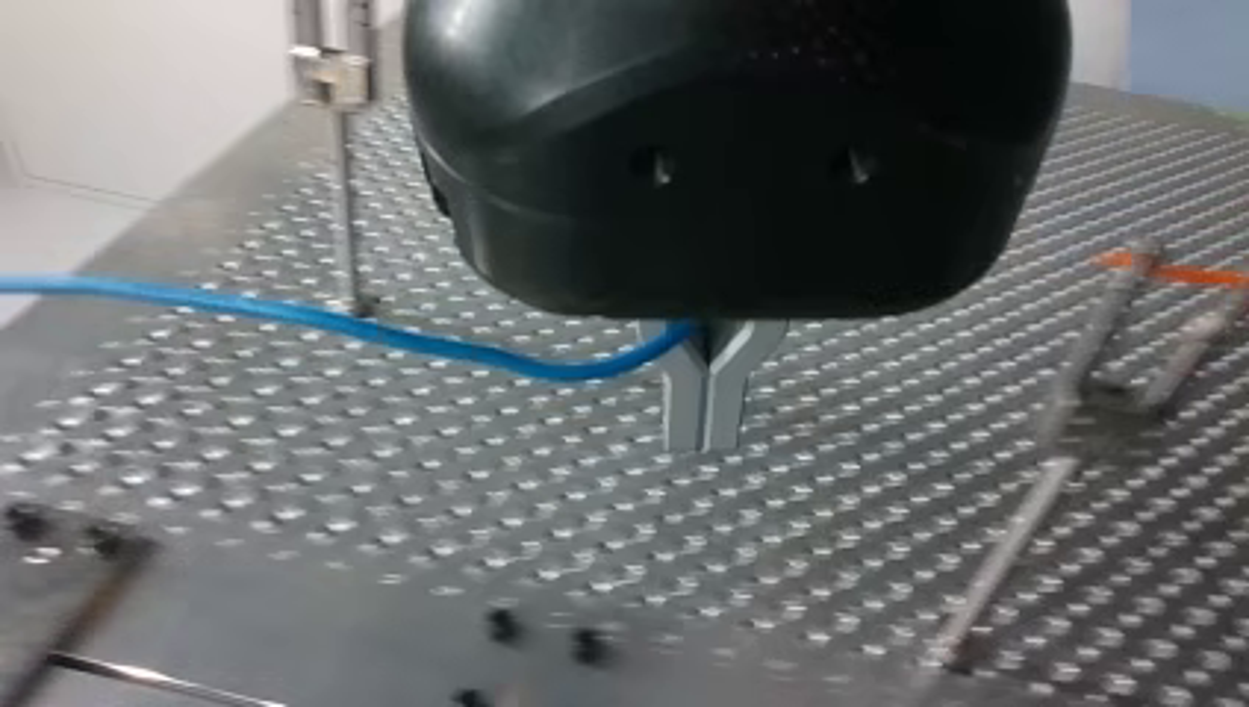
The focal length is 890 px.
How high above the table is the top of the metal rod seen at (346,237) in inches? 3.8 inches
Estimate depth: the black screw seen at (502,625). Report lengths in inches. 12.0 inches
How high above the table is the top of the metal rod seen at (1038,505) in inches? 3.8 inches
